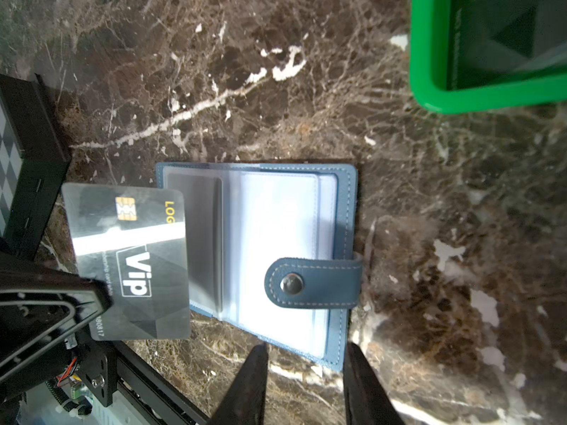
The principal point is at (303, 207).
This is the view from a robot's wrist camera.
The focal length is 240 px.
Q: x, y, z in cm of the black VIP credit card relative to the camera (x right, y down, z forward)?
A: -8.9, 0.1, 12.0
